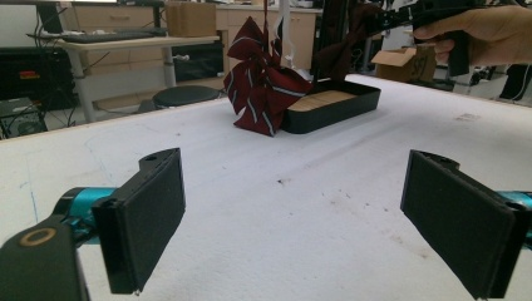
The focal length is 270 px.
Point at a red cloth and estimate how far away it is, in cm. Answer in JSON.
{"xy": [265, 85], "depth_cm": 33.9}
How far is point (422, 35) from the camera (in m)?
0.375
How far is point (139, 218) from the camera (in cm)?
6.8
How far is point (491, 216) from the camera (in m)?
0.061
